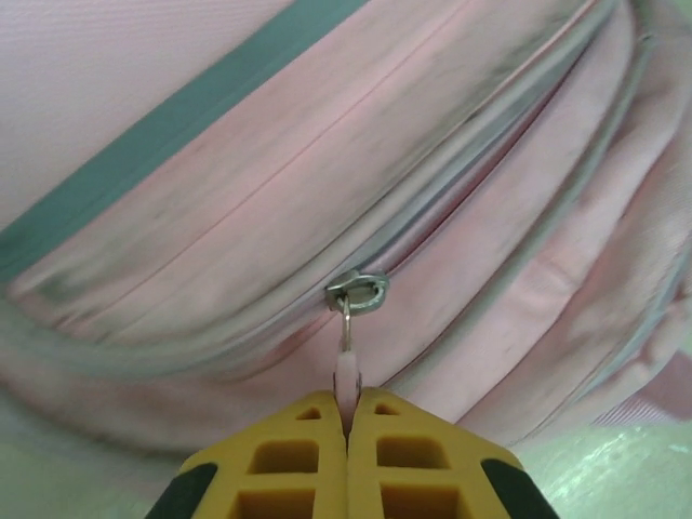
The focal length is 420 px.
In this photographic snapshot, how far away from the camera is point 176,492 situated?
2.26 inches

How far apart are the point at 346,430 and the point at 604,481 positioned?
17.2 centimetres

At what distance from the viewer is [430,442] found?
7.1 cm

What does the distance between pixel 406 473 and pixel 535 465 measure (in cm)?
15.6

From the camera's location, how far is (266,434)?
7.3 centimetres

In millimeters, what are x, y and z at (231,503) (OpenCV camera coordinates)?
(-15, 33, 56)

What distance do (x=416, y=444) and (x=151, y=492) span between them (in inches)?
3.24

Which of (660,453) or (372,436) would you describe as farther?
(660,453)

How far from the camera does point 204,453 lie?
0.068 meters

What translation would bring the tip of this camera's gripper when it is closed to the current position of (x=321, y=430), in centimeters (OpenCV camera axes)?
(-0.4, -0.4, -2.1)

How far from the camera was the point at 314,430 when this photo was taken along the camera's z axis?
73mm

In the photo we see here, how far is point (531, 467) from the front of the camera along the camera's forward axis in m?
0.183

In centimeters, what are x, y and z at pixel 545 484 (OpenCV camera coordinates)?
(8.9, 9.9, 18.1)

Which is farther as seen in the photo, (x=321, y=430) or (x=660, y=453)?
(x=660, y=453)

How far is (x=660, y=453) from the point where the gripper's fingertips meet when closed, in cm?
17.9

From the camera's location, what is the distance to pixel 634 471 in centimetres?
18.5

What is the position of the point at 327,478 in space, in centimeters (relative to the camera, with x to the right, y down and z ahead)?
(-0.2, 3.2, 6.0)

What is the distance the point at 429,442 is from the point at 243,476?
0.101 ft

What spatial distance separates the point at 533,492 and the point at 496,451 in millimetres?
11

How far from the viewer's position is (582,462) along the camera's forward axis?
18.5 centimetres

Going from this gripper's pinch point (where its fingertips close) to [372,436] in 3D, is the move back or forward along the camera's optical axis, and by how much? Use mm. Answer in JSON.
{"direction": "back", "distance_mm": 23}

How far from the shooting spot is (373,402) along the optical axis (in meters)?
0.084
